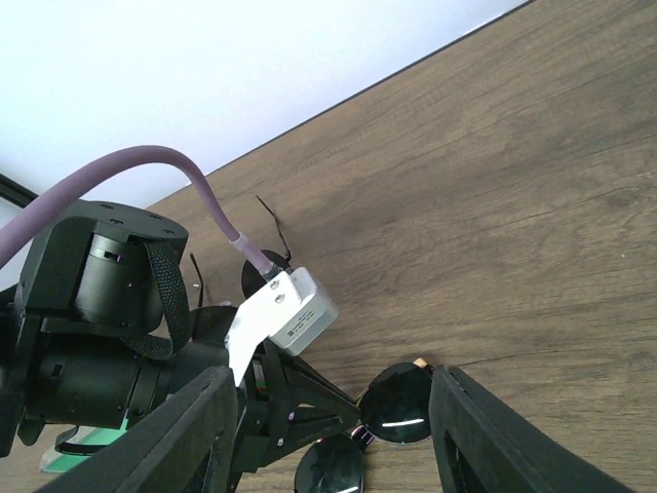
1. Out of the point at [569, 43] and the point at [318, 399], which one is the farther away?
the point at [569, 43]
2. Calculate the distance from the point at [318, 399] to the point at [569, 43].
413 mm
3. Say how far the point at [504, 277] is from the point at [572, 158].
119 mm
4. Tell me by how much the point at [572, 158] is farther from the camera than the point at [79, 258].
135 mm
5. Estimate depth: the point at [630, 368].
237 mm
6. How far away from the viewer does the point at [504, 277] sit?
310 mm
